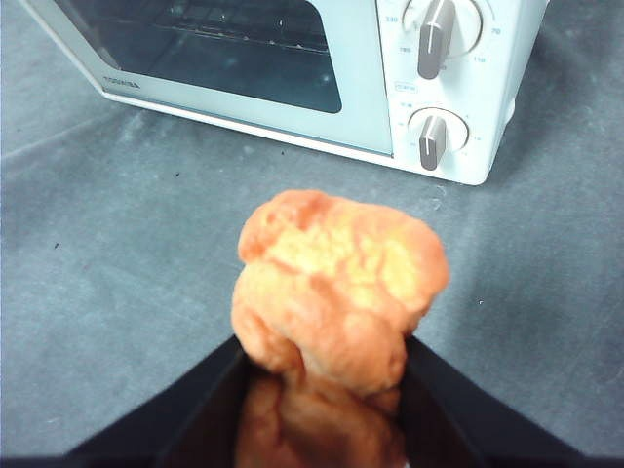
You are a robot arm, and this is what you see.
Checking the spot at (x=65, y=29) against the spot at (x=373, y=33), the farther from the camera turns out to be the spot at (x=65, y=29).
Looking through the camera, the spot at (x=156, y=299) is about 14 in away.
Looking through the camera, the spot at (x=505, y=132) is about 14 in away.
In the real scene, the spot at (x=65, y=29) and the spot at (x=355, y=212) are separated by 15 in, point to point.
